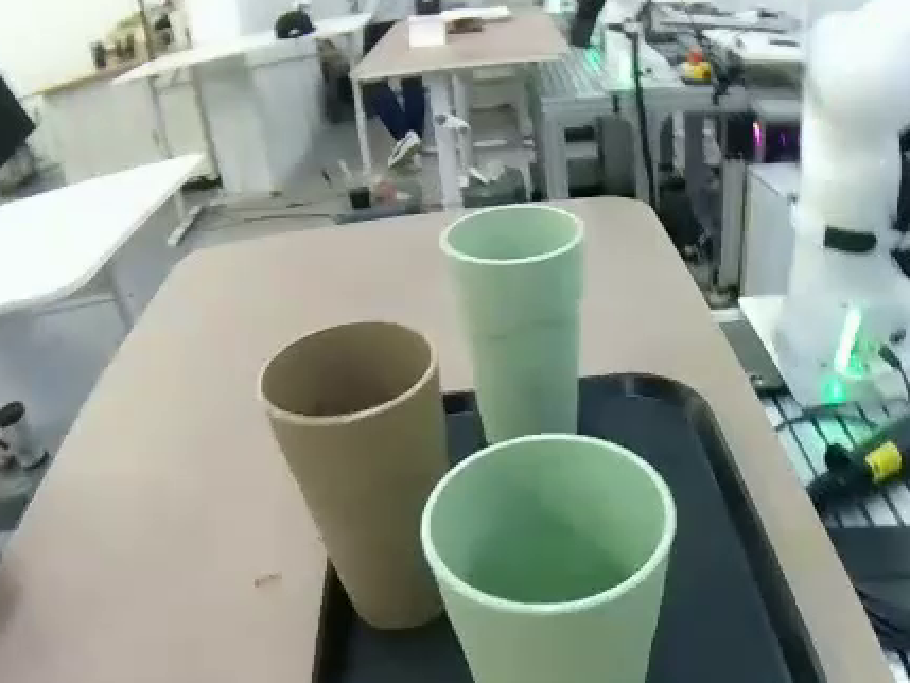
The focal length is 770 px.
Input: Which direction, right or left, would a robot push the mint cup near (548, 529) to get it to the black tray near (732, 645)?
Output: right
Input: The mint cup near (548, 529) is the target. Which way does the tan cup near (331, 387) have to move in the image to reach it, right or left?
Output: right
Input: Looking at this image, is the tan cup near (331, 387) too wide for a gripper whose fingers open to 9.2 cm?
Output: No.
